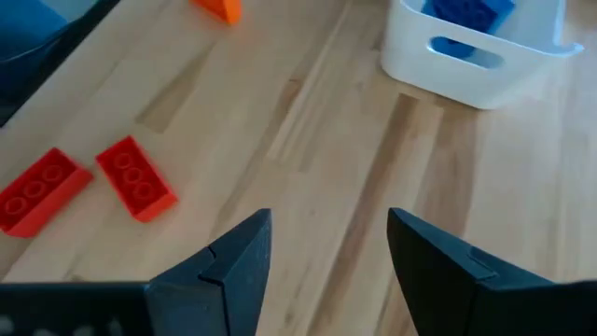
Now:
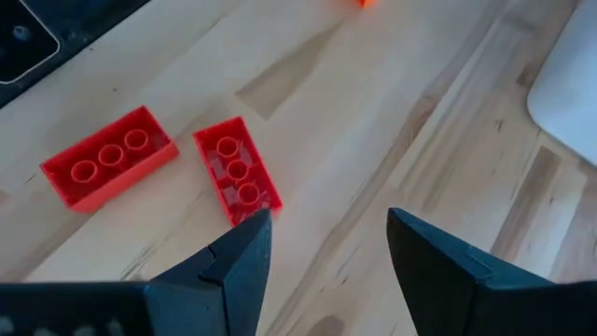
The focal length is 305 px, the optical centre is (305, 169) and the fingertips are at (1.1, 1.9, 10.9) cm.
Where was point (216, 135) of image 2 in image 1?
[113, 154]
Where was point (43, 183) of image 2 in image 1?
out of view
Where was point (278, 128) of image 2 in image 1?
[170, 138]
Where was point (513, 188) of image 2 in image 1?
[378, 132]
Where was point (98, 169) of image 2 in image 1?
[25, 201]
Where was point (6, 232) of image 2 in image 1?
out of view
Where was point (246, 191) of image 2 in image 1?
[142, 190]
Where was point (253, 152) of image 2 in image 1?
[143, 159]
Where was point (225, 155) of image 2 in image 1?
[122, 167]
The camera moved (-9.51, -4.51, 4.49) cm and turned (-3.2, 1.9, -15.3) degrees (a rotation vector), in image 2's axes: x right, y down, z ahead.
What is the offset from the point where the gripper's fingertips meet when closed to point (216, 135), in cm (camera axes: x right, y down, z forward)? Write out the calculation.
Same point in image 1: (113, 154)
Lens distortion: small
With the camera's turn undone = (113, 154) rotated by (3.2, -1.9, 15.3) degrees = (110, 83)
Shift in x = 110 - 216 = -106 px
Pixels from centre = 110 - 305 = -195 px
Depth = (focal length · move right - pixels from centre · move ahead) / shift = (305 · (-9.51) - (-195) · 4.49) / (-106) = (-2900.55 - (-875.55)) / (-106) = -2025 / (-106) = 19.1 cm
Right of the camera = (x - centre x) · depth / focal length = (216 - 305) · 19.1 / 305 = -5.6 cm
Down from the camera = (y - centre y) · depth / focal length = (135 - 169) · 19.1 / 305 = -2.1 cm
From the fingertips = (right, down, depth) - fingertips = (-5.6, -2.1, 19.1) - (1.1, 1.9, 10.9) = (-6.7, -4.0, 8.2) cm
Is that point where the fingertips would close? no
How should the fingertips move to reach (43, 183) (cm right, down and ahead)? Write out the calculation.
Same point in image 1: out of view, so can't triangulate
Estimated depth ≈ 18.3 cm
Right of the camera ≈ -16.0 cm
Down from the camera ≈ 0.9 cm
From the fingertips = (right, down, depth) - fingertips = (-16.0, 0.9, 18.3) - (1.1, 1.9, 10.9) = (-17.1, -1.0, 7.4) cm
Is that point where the fingertips would close? no
